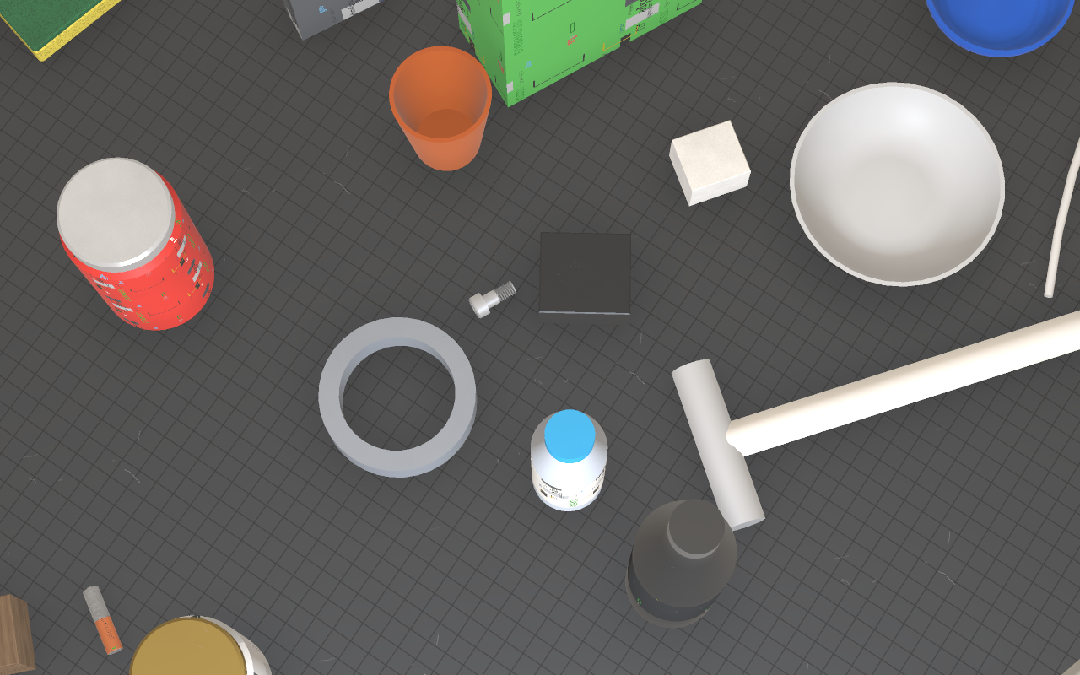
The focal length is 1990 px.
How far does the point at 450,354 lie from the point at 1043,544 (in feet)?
1.33

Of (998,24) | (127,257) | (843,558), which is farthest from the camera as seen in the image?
(998,24)

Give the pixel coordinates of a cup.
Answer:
(441, 105)

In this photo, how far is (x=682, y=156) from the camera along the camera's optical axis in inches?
52.25

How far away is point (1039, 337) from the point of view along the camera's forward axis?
1.30 metres

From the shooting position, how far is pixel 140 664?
1.17 m

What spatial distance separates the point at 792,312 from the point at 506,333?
192 millimetres

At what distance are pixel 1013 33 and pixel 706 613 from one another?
457 mm

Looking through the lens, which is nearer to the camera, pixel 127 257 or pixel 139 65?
pixel 127 257

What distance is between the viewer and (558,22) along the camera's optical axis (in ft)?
4.19

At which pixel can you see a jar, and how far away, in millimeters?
(135,243), 1194 millimeters

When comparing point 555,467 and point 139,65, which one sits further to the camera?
point 139,65

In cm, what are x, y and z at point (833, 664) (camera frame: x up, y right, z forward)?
(-21.0, 18.8, 127.6)

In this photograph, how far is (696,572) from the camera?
1.12 metres

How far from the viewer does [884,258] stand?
1.33 meters

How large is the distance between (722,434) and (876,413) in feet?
0.34

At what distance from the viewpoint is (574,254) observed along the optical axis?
4.314 ft

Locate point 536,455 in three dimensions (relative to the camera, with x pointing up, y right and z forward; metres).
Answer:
(-0.071, -0.002, 1.207)

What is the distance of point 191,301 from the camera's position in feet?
4.28
